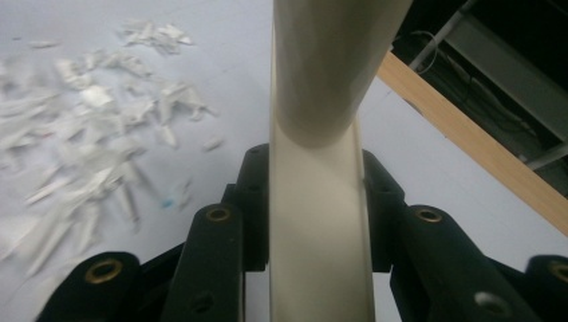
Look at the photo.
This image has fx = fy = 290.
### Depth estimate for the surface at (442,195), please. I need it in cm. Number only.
28.2

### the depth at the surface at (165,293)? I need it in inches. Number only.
2.6

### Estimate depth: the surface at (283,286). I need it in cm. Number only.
7.4

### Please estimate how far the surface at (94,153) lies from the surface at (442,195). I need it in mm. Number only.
301

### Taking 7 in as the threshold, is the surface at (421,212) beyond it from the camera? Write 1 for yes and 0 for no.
0

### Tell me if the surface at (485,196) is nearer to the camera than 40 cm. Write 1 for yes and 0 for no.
1

